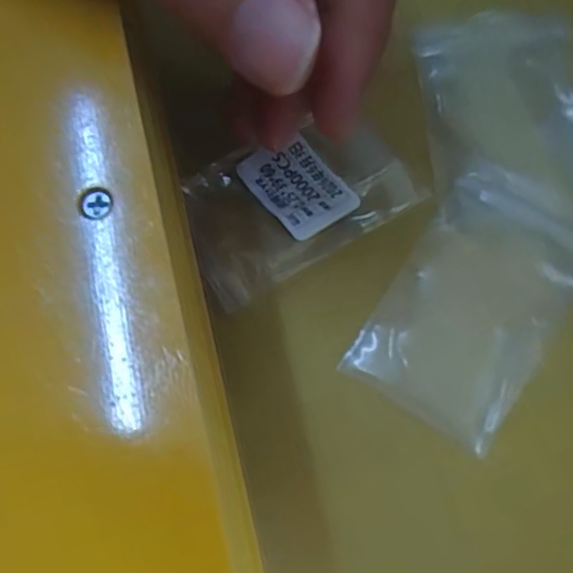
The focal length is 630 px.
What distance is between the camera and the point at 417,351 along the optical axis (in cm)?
14.8

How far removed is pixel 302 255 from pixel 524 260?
0.054m

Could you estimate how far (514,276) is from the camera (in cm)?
15.0

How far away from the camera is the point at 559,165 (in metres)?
0.159

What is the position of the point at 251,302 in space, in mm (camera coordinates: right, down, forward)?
(-9, 4, 153)

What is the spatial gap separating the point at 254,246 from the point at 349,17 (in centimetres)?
6.3

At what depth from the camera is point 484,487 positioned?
0.447ft

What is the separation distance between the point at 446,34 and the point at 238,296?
9.5 cm

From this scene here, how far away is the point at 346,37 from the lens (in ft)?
0.368

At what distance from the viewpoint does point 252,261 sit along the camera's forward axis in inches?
6.19

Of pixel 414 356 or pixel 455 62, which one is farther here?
pixel 455 62

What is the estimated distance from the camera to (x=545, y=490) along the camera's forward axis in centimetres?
13.5

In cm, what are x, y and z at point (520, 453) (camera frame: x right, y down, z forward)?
(5.2, 3.7, 13.8)

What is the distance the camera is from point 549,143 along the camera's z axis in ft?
0.531

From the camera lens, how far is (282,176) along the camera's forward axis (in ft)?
0.544

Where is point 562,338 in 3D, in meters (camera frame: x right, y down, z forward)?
(0.064, 0.012, 0.143)

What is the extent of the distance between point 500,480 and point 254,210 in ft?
0.285

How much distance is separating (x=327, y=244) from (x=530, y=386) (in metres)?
0.059

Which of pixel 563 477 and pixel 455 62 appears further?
pixel 455 62
